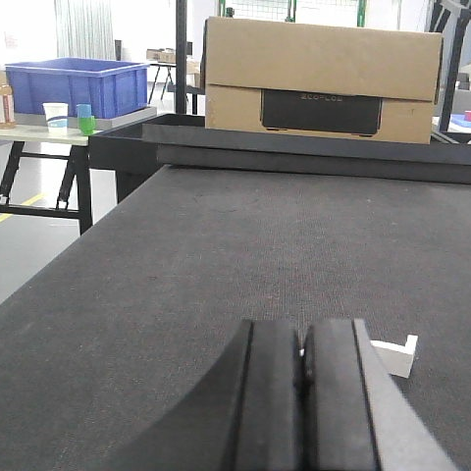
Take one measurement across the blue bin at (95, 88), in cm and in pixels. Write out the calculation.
Physical size: about 45.7 cm
Edge pixels: (9, 84), (146, 91)
Size in pixels = sqrt((146 - 9)^2 + (91 - 84)^2) = 137 px
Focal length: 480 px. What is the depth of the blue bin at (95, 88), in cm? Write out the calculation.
Depth = focal length * physical size / size in pixels = 480 * 45.7 / 137 = 160.1 cm
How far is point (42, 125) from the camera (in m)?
1.48
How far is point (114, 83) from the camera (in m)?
1.57
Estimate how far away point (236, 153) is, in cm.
97.1
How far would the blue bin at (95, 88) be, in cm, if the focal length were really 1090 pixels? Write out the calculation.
Depth = focal length * physical size / size in pixels = 1090 * 45.7 / 137 = 363.6 cm
